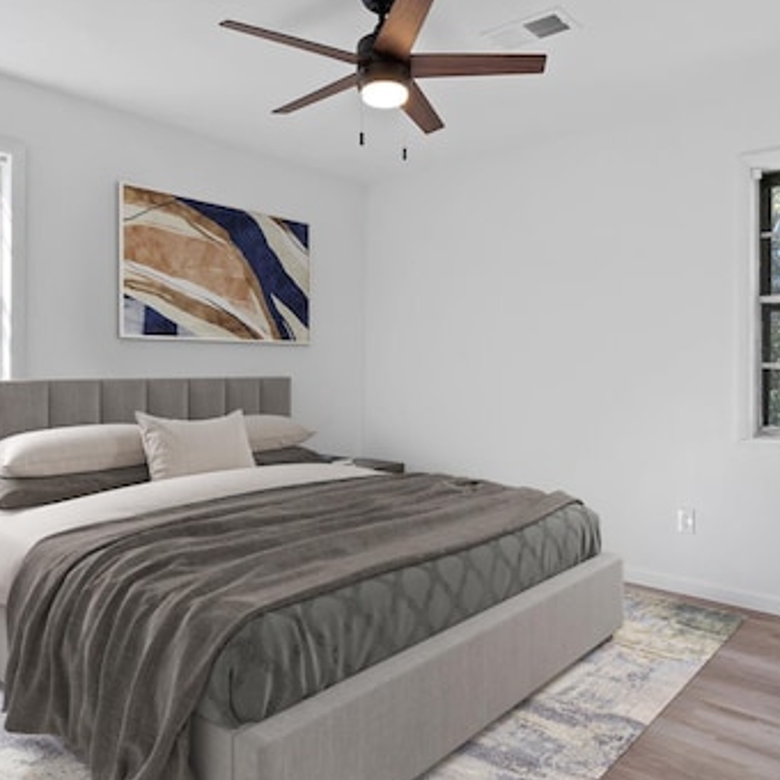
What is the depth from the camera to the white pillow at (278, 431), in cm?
402.9
